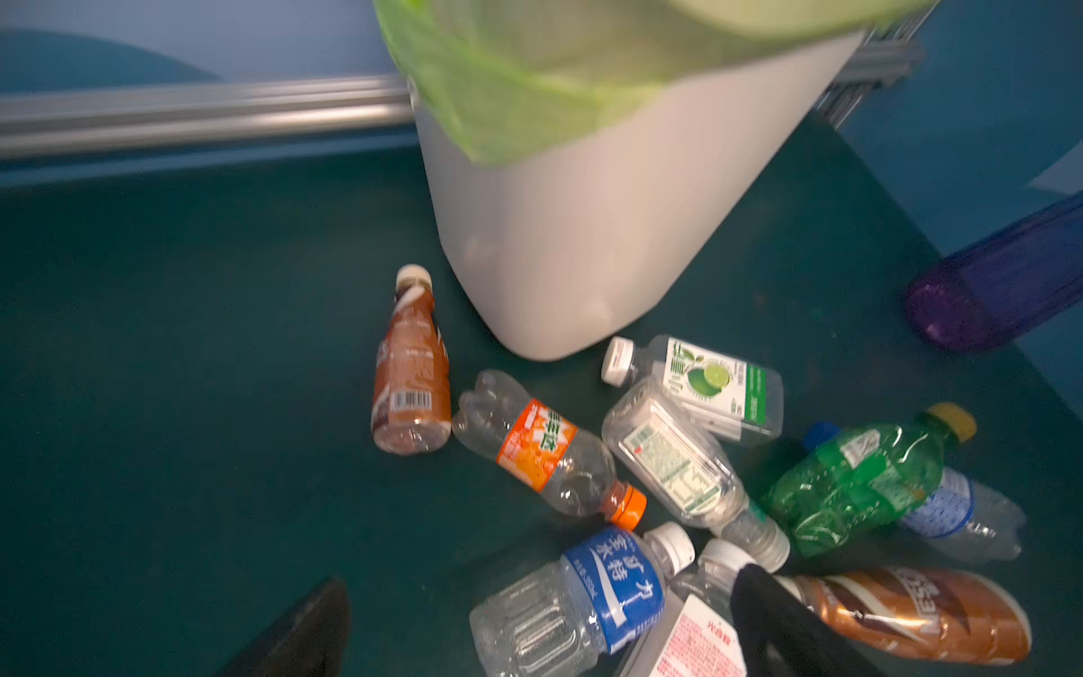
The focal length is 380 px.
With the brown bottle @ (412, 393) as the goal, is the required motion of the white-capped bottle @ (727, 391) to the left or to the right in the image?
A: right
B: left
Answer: B: left
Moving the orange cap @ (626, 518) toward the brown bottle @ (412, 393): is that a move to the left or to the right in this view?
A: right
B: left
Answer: B: left
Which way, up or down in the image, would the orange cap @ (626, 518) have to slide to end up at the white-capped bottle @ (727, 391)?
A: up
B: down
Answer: A: up
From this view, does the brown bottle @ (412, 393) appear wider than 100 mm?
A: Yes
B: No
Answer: B: No
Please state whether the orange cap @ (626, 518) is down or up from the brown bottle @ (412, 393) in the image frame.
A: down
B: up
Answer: A: down
